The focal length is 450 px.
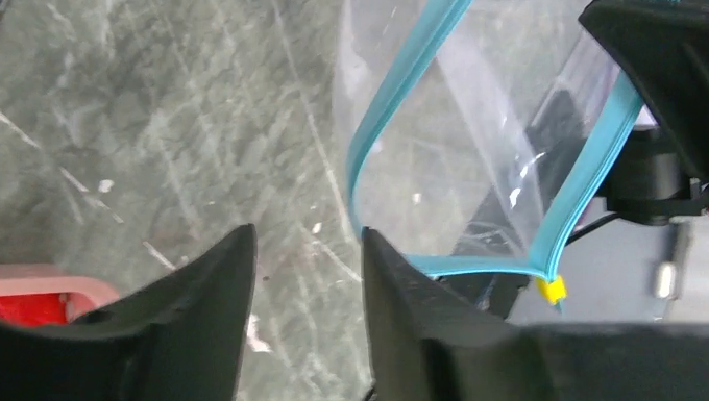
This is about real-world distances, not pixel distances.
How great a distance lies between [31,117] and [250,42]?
5.15 inches

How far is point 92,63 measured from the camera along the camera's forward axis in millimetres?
221

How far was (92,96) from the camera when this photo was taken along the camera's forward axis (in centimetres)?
22.2

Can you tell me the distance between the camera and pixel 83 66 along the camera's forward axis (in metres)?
0.218

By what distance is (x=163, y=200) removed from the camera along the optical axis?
250mm

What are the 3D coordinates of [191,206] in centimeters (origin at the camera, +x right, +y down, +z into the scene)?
(-9.7, 0.4, 26.1)

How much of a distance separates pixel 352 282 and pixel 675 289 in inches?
30.39

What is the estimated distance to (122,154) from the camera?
0.767 feet

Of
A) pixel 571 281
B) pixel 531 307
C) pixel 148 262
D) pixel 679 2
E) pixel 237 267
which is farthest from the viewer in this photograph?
pixel 571 281

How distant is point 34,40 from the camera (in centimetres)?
20.3

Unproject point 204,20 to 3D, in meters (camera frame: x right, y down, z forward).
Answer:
(-0.089, -0.107, 0.258)

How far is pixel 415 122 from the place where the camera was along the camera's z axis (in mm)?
379

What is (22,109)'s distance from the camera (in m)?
0.203

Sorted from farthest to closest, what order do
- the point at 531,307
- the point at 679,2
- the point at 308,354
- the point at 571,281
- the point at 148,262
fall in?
the point at 571,281, the point at 531,307, the point at 308,354, the point at 148,262, the point at 679,2

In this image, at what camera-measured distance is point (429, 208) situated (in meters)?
0.398

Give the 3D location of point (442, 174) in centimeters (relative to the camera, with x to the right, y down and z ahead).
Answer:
(7.7, -2.3, 40.5)

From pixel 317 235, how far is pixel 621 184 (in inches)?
11.32

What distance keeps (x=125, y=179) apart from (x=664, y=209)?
0.425m

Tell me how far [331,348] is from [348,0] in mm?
259

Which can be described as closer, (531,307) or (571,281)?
(531,307)

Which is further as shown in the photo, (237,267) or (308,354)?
(308,354)

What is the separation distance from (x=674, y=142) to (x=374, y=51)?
21.9 cm
